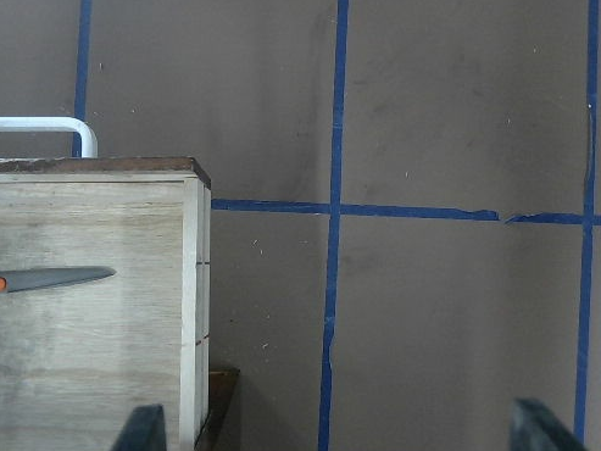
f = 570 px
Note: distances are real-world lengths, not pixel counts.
line length the spot at pixel (366, 323) to the spot at pixel (251, 299) = 0.110 metres
line length the spot at pixel (68, 149) to the spot at pixel (530, 426) = 0.493 metres
line length the spot at pixel (407, 50) to the spot at pixel (454, 432) = 0.361 metres
camera-to-spot at pixel (433, 447) distance = 0.537 metres
the spot at pixel (407, 50) distance from lens = 0.532 metres
